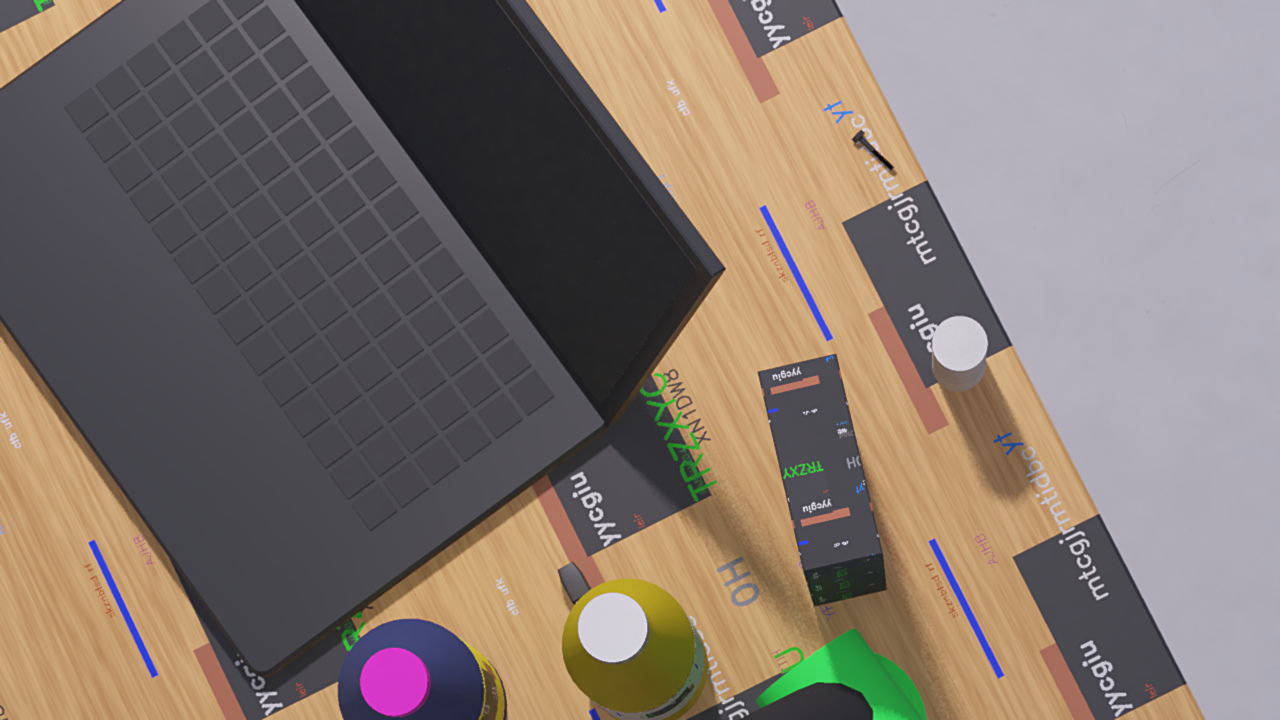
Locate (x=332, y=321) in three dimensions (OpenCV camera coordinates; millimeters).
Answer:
(-151, -19, 2137)

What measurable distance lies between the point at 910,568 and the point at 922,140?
996mm

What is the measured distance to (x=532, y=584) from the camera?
6.971 feet

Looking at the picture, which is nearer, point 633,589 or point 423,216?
point 633,589

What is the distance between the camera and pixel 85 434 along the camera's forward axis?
213.8cm

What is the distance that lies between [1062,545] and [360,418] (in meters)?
0.35

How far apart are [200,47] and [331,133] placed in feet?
0.26

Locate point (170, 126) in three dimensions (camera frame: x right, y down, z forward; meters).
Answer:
(-0.233, -0.116, 2.157)

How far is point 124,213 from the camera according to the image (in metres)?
2.15

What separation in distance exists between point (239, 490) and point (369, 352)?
93 millimetres

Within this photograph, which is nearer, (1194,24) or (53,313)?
(53,313)

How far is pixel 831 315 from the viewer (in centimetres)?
213.4

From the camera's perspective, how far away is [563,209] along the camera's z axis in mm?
2034

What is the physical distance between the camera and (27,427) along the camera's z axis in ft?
7.06

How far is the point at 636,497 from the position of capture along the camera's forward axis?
2.13m

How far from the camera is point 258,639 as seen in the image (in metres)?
2.12

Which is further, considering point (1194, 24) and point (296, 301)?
point (1194, 24)
